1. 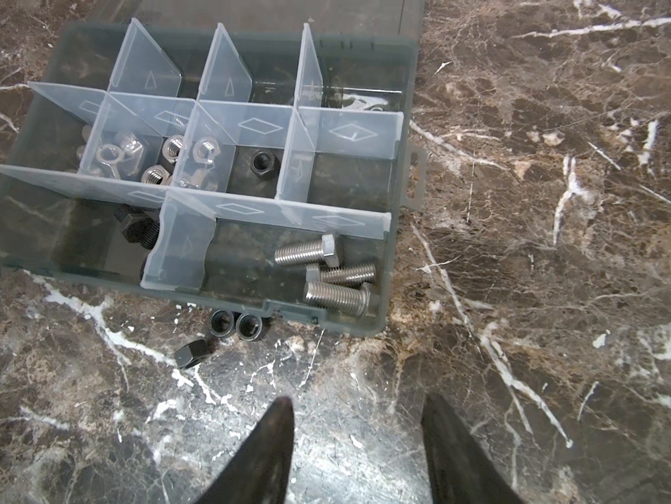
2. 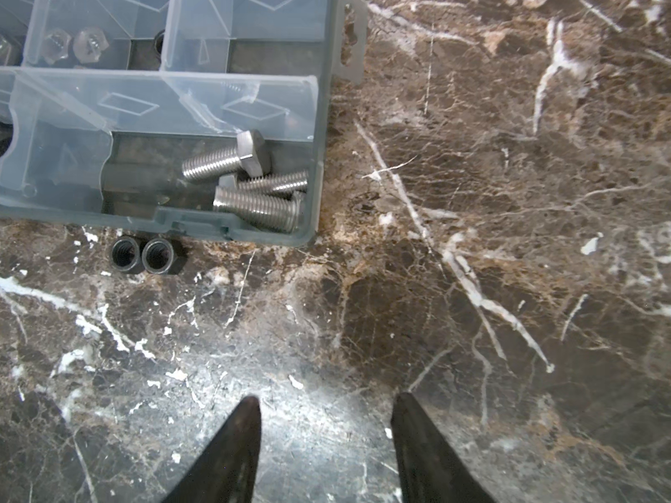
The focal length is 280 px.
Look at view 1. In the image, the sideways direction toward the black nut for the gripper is left.
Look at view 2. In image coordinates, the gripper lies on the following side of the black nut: right.
